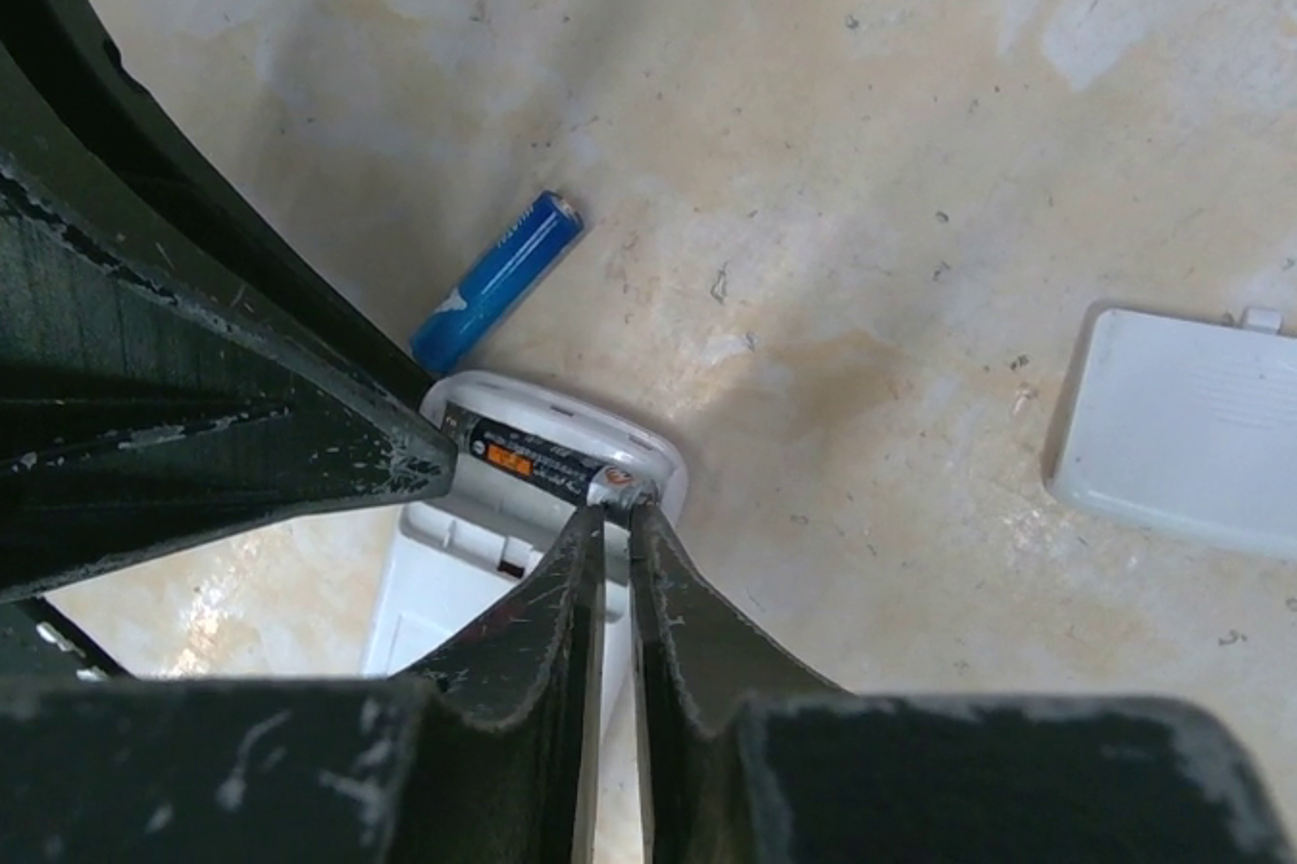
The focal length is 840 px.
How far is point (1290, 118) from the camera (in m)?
0.126
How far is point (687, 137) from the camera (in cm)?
15.1
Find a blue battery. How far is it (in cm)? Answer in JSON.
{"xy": [530, 247], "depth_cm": 15.5}
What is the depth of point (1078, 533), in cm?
14.7
